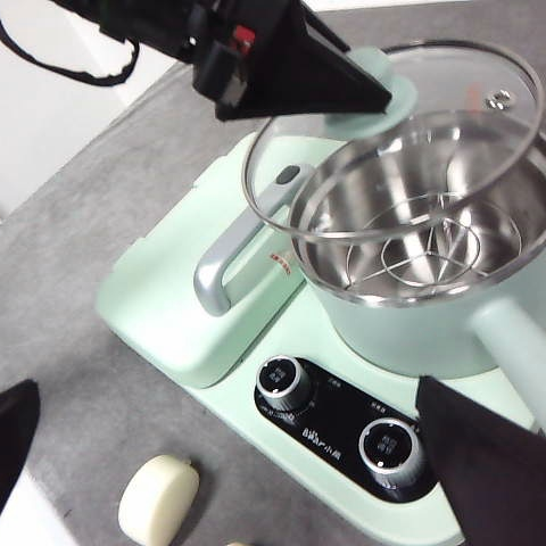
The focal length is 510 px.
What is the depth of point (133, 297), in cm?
44.1
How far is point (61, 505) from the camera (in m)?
0.448
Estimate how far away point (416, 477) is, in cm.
28.2
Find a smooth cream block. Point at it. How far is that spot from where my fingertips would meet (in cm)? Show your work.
Where the fingertips would meet: at (231, 394), depth ~ 12.3 cm
Smooth cream block: at (158, 495), depth ~ 36.8 cm
Forward = object depth - fingertip depth = 36.8 - 12.3 = 24.5 cm
Right of the fingertips ~ -5.0 cm
Down from the fingertips ~ 13.1 cm
Total distance = sqrt(forward**2 + right**2 + down**2) = sqrt(24.5**2 + (-5.0)**2 + 13.1**2) = 28.2 cm
